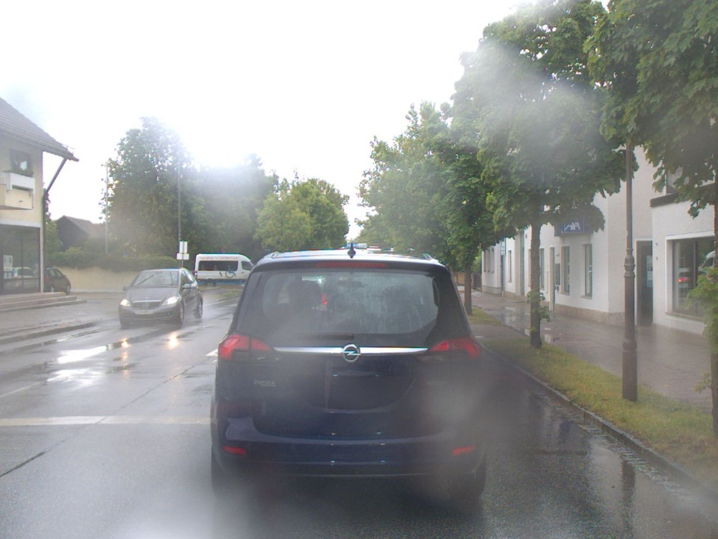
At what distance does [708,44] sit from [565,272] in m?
26.1

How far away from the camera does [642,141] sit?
24.8 feet

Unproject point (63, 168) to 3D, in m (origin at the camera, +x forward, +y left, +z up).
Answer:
(38.08, 12.64, 4.11)

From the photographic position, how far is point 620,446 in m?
7.83

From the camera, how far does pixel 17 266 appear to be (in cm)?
3818

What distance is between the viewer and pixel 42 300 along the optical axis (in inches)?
1381

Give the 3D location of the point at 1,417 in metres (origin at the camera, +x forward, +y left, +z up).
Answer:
(9.73, 3.89, -1.54)

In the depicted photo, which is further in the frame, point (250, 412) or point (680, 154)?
point (680, 154)

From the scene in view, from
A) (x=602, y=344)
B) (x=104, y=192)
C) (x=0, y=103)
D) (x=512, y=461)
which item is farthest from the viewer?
(x=104, y=192)

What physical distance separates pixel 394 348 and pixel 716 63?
10.3 feet

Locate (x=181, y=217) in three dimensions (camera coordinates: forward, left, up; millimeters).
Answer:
(53215, 10673, 3004)

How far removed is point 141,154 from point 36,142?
71.2ft

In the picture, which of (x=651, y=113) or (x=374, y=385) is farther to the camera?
(x=651, y=113)

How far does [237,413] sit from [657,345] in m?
13.8

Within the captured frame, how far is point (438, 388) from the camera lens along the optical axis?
515 cm

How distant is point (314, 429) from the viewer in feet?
16.9

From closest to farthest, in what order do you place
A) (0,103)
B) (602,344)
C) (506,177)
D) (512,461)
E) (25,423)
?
(512,461), (25,423), (506,177), (602,344), (0,103)

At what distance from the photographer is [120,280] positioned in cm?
5048

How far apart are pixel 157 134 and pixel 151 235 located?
612cm

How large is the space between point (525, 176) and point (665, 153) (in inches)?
303

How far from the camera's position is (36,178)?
3758cm

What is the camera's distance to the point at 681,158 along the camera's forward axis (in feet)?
23.3

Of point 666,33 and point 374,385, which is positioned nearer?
point 374,385
